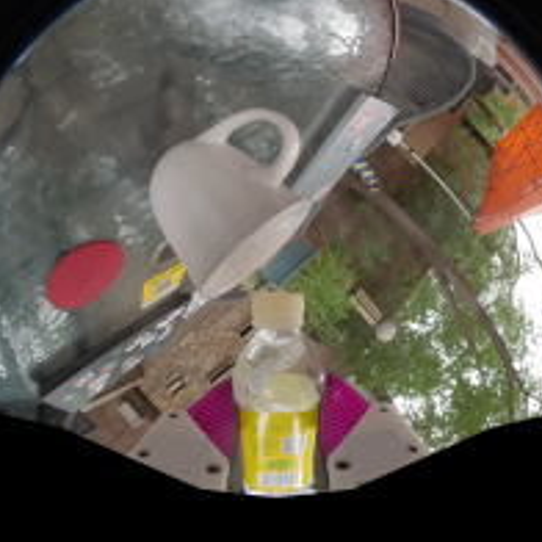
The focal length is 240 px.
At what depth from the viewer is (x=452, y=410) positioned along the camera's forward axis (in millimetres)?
2539

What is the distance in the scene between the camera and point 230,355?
9.676 feet

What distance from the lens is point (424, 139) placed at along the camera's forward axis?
269.3 cm

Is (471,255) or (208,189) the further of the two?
(471,255)

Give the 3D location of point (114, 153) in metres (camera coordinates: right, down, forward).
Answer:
(-0.106, -0.080, 0.122)

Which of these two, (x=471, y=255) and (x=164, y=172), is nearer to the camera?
(x=164, y=172)

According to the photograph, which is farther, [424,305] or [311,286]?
[424,305]

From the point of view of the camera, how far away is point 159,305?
0.386m

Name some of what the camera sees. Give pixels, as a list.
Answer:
- glass-topped desk (134,109)

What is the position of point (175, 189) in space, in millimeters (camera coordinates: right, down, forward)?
(-63, -54, 144)

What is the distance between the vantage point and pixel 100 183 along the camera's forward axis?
13.3cm

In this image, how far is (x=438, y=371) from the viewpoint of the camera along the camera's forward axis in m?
2.627

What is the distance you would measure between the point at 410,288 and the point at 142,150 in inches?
129.49

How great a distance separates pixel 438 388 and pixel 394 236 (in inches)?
94.19

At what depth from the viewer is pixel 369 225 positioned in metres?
2.898

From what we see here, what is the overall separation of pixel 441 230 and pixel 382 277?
1.182 metres

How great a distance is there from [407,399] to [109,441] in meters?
5.017

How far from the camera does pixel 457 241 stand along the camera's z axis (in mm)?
2707
